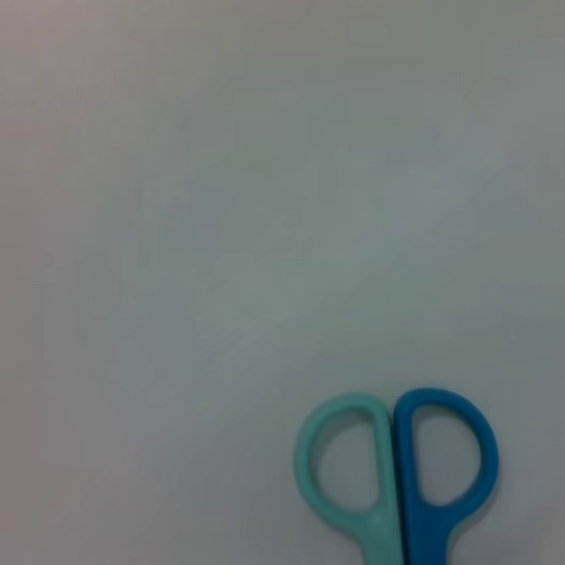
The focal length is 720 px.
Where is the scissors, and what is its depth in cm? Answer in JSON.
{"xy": [402, 533], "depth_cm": 19.2}
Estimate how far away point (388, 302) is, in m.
0.202
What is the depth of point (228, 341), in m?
0.203
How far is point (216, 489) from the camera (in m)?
0.199
